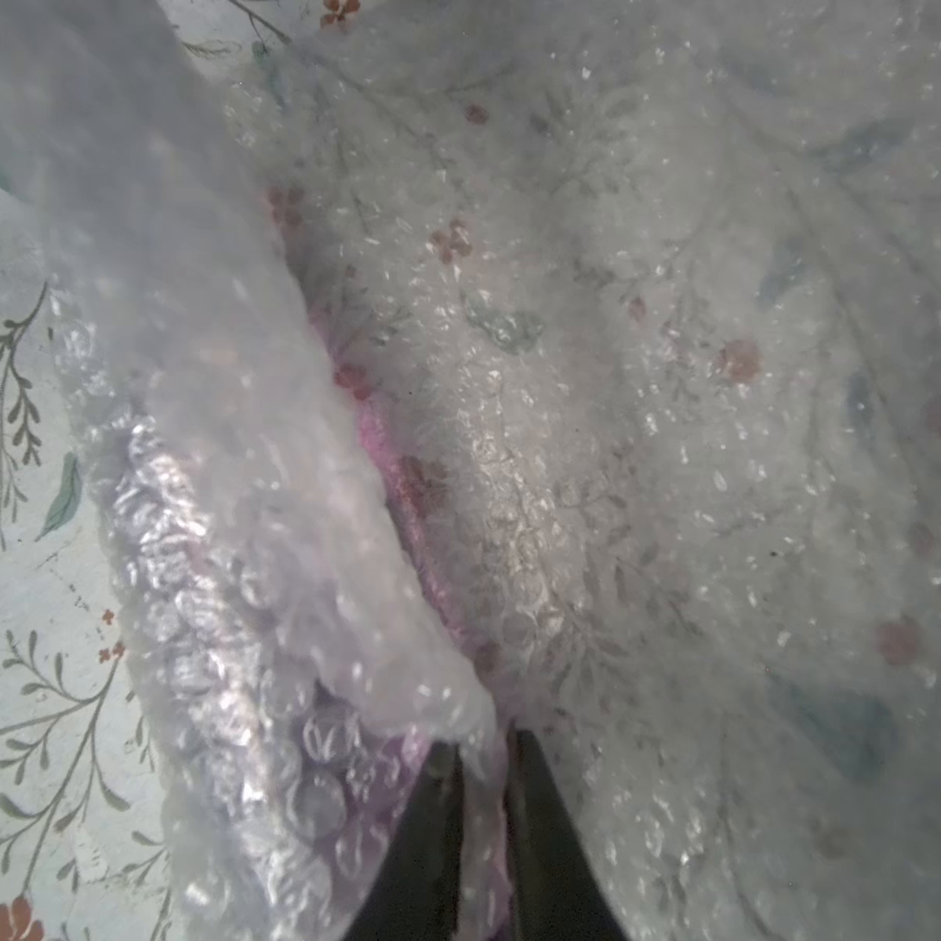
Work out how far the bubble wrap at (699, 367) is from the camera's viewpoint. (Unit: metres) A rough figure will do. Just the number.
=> 0.15
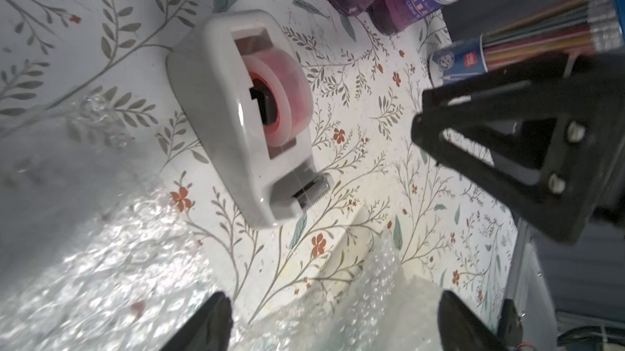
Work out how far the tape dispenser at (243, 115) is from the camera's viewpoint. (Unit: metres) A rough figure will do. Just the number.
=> 0.14
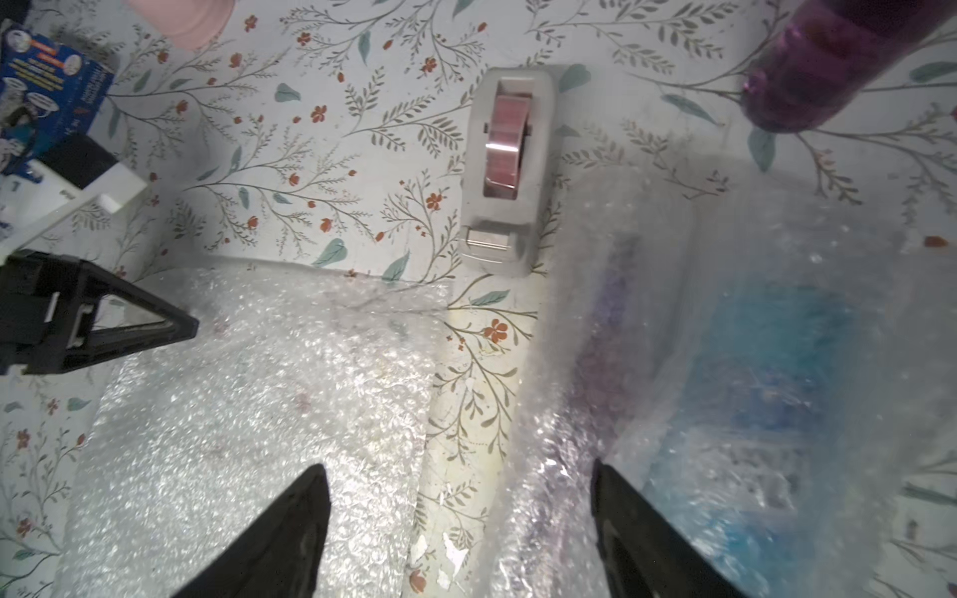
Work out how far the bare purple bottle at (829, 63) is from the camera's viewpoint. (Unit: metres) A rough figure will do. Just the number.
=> 0.17
